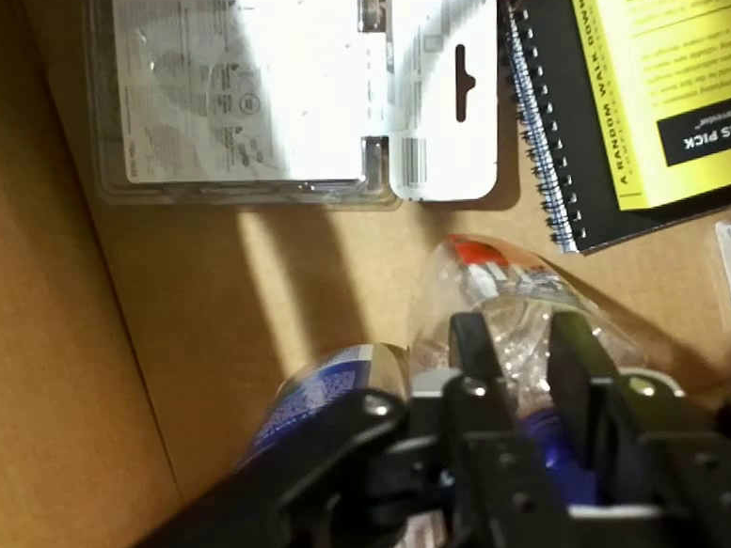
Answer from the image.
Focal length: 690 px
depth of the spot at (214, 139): 30.5cm.
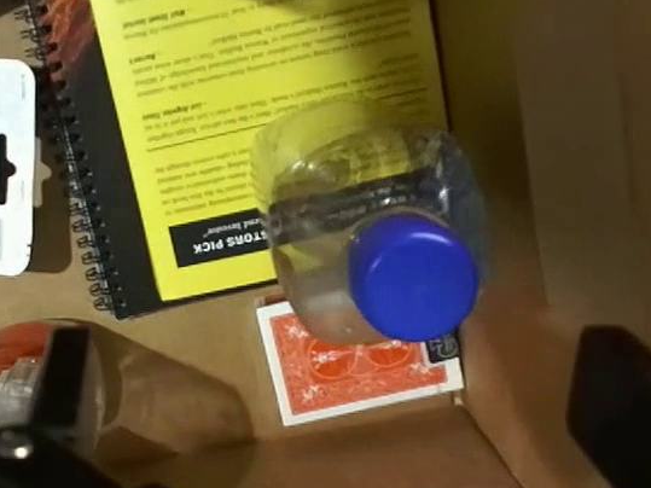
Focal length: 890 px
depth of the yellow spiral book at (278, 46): 38.0cm.
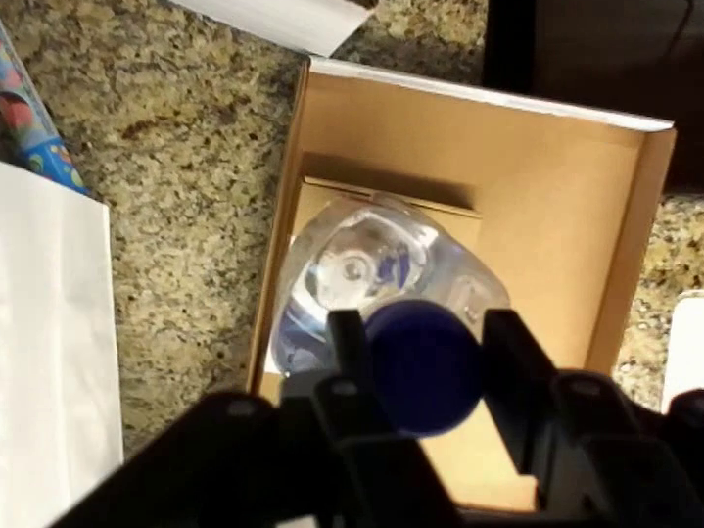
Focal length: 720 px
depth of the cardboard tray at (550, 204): 67.6cm.
